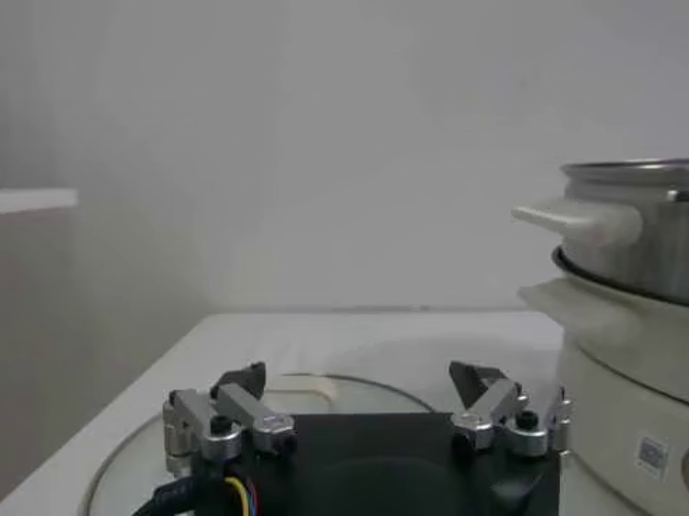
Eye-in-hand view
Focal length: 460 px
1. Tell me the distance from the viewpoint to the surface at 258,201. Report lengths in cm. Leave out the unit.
70.4
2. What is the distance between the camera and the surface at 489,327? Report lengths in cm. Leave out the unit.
63.8
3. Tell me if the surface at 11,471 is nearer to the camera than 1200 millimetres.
Yes
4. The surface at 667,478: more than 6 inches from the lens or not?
Yes
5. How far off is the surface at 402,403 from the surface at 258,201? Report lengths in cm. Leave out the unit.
39.3
